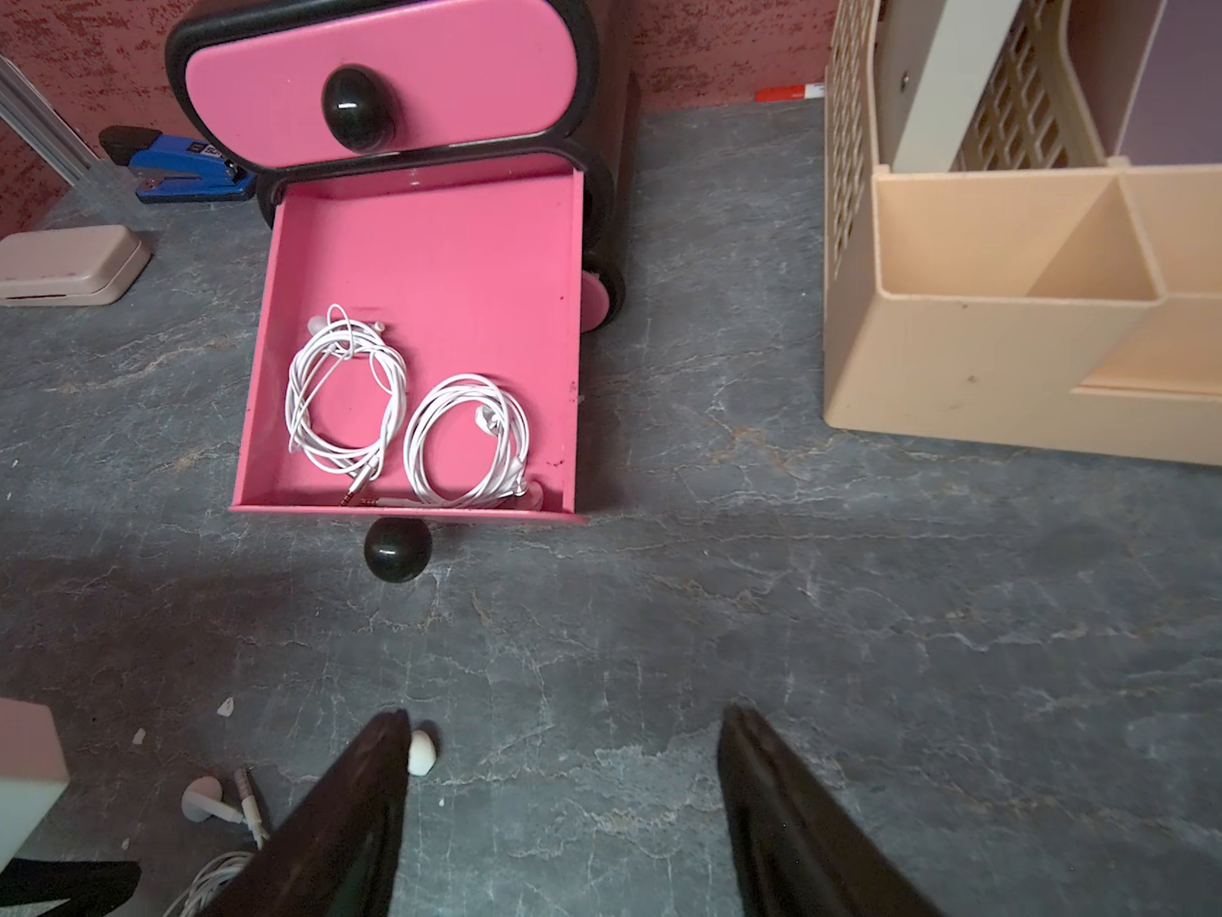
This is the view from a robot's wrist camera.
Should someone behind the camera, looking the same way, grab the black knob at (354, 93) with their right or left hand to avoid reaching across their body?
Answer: left
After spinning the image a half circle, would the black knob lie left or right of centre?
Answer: right
